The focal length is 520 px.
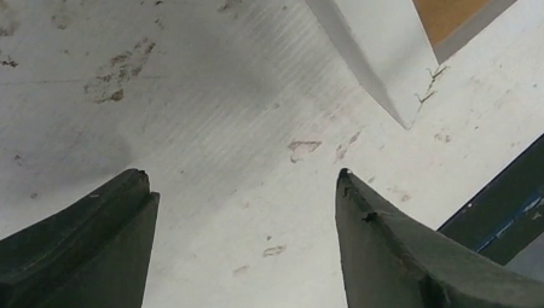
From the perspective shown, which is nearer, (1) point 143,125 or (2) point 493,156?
(1) point 143,125

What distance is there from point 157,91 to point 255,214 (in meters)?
0.079

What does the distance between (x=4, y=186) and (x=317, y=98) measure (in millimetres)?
99

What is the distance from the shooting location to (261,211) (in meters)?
0.207

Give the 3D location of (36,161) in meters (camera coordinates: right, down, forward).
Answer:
(-0.063, 0.002, 0.139)

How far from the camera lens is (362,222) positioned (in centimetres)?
10.9

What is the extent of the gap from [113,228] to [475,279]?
0.232 feet

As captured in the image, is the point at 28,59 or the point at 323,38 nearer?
the point at 28,59

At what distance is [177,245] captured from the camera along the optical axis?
7.69 inches

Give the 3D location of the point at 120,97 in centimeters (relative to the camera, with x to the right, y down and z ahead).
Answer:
(-4.1, -1.5, 13.8)

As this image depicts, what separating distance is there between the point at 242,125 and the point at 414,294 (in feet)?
0.340

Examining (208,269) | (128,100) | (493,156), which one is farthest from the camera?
(493,156)

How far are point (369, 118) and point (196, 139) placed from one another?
0.233 ft

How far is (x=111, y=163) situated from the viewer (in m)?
0.152

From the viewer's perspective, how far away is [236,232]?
208 millimetres

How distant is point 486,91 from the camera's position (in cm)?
22.7

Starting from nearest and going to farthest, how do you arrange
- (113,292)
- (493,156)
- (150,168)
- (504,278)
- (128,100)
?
(504,278), (113,292), (128,100), (150,168), (493,156)

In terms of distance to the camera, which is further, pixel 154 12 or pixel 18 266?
pixel 154 12

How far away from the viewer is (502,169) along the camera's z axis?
296 millimetres

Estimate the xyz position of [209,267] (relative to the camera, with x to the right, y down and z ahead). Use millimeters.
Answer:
(-25, 46, 216)

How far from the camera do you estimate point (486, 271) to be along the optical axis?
8.1 cm

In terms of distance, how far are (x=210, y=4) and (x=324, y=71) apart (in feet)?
0.168

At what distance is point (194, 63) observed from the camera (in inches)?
5.60
